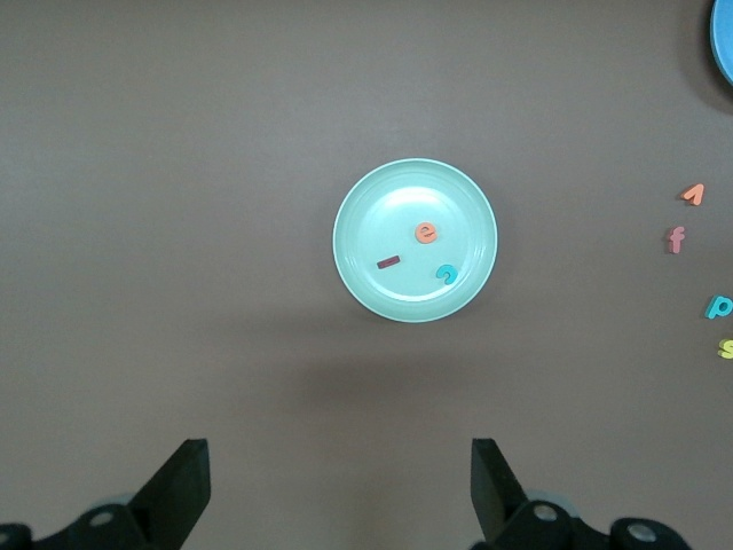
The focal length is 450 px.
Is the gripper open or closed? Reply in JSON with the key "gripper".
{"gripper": "open"}
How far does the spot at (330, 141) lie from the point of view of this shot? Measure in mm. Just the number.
542
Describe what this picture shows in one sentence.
A robot gripper's two dark fingers are above a grey-brown surface with a mint-green plate holding a few small foam-like pieces, more colourful letters to the right, and part of a blue round object in the top corner.
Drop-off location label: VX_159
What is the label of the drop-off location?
The drop-off location is labelled VX_159.
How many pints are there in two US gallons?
There are 16 pints in two US gallons.
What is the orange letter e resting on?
The mint-green plate
